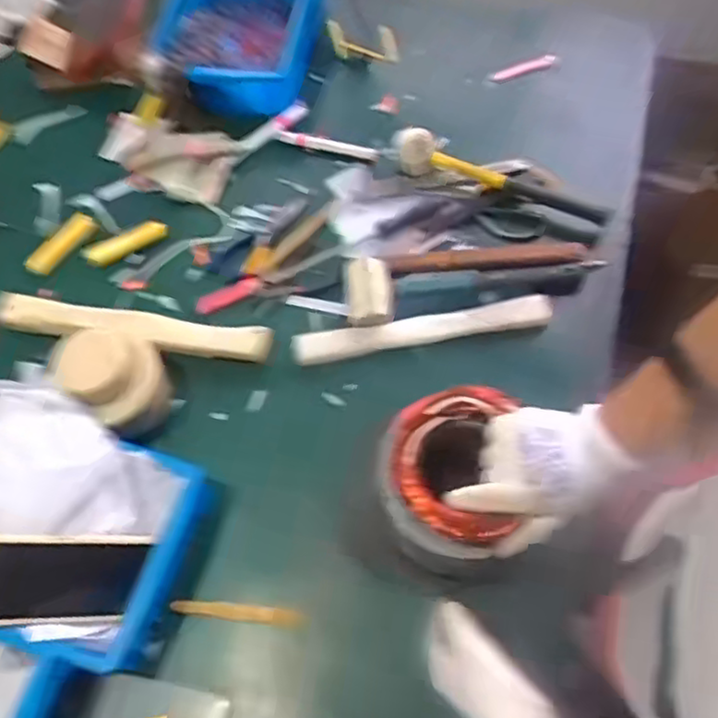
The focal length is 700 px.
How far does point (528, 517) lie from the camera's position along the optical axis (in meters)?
0.578

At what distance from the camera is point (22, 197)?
1007mm

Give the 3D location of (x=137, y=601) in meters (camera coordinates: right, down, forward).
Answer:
(-0.215, 0.236, 0.682)

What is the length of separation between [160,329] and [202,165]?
0.262 metres

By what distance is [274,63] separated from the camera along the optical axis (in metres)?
1.124

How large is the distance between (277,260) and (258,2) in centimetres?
54.9

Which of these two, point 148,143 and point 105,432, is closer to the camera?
point 105,432

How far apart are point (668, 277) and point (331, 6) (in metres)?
0.979

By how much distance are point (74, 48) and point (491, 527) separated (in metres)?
0.959

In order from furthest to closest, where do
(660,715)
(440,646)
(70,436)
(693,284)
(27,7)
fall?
(693,284) > (27,7) > (70,436) > (440,646) > (660,715)

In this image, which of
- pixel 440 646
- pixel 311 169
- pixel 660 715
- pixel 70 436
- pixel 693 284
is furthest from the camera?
pixel 693 284

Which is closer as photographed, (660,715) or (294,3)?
(660,715)

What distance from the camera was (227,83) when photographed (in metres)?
0.986

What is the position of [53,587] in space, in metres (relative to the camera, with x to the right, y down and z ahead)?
(-0.298, 0.222, 0.682)

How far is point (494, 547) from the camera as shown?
596 mm

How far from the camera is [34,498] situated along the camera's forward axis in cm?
65.7

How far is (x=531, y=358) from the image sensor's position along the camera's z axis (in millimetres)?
850

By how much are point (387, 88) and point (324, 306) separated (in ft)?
1.472

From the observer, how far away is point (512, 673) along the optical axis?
0.549 m

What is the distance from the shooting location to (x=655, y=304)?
1699 mm

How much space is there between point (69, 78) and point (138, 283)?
0.418 metres

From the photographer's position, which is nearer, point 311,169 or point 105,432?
point 105,432

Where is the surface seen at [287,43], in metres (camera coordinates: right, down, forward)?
(-0.117, -0.513, 1.142)
